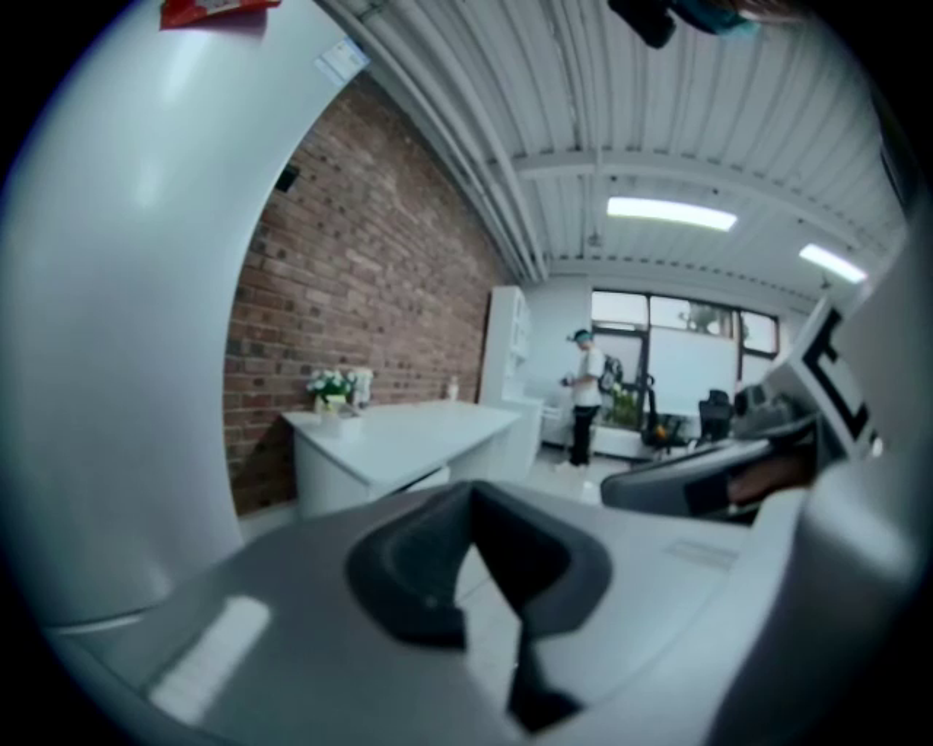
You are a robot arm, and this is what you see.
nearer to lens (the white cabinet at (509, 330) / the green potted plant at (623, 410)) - The white cabinet
